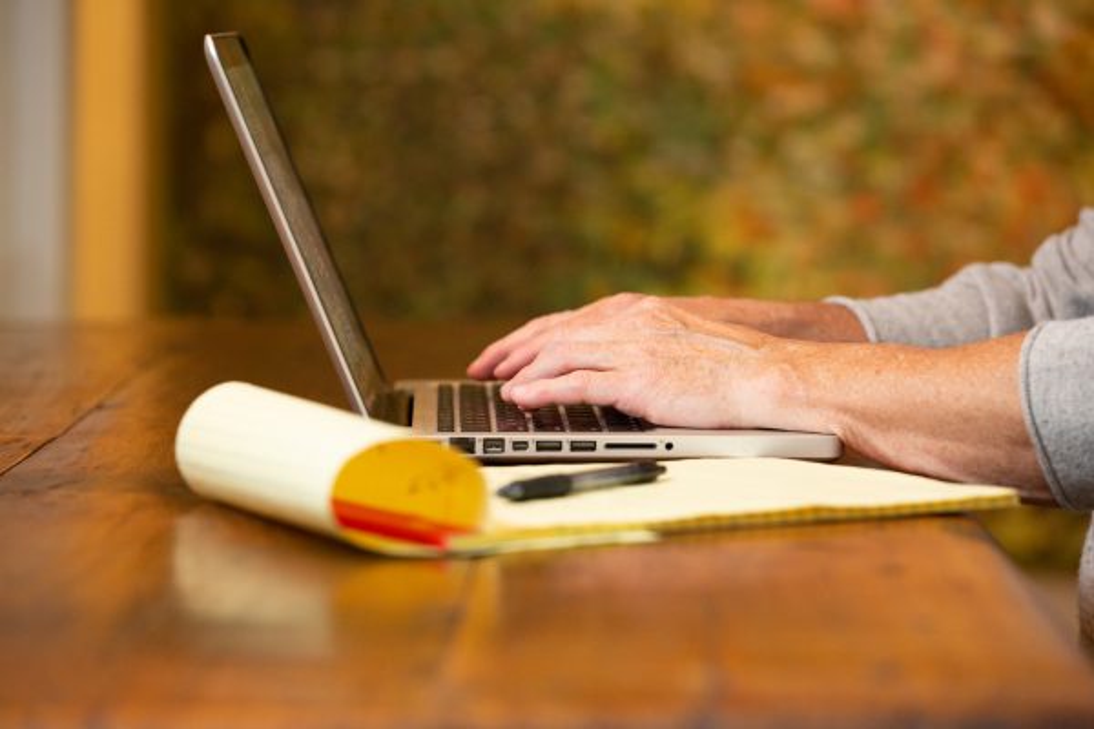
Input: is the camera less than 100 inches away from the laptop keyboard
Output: Yes
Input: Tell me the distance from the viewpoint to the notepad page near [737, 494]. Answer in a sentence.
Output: Relative to the camera, the notepad page near [737, 494] sits at a depth of 45.6 inches.
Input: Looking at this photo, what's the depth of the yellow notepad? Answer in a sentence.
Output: The yellow notepad has a depth from the camera of 42.9 inches.
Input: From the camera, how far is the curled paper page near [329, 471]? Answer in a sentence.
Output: From the look of it, the curled paper page near [329, 471] is 42.1 inches from the camera.
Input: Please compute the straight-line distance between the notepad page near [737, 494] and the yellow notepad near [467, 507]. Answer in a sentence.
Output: Taking depth into account, the notepad page near [737, 494] and the yellow notepad near [467, 507] are 5.3 inches apart.
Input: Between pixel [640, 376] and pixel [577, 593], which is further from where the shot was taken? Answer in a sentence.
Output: From the camera's viewpoint, the farther of pixel [577, 593] and pixel [640, 376] is pixel [640, 376].
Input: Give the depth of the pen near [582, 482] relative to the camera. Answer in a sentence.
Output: The distance from the camera to the pen near [582, 482] is 45.3 inches.
